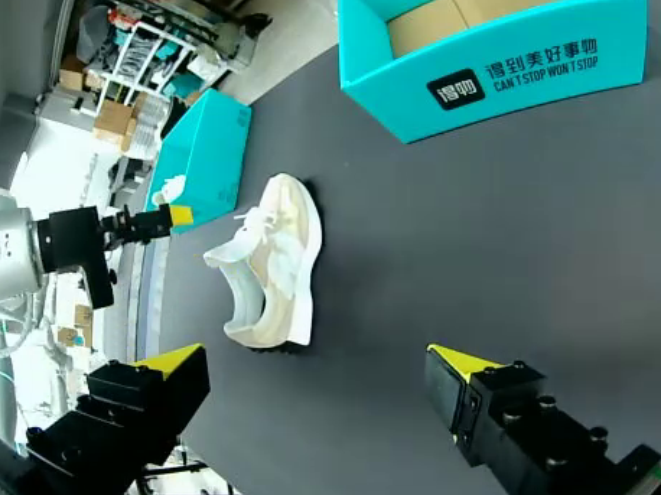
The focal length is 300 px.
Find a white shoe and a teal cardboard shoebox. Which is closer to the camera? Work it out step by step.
White shoe: pixel (266, 260), depth ≈ 41.9 cm
Teal cardboard shoebox: pixel (485, 29), depth ≈ 19.2 cm
Comparison: 19.2 < 41.9
Closer to the camera: teal cardboard shoebox
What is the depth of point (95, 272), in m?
0.259
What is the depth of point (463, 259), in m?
0.313
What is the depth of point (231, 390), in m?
0.566
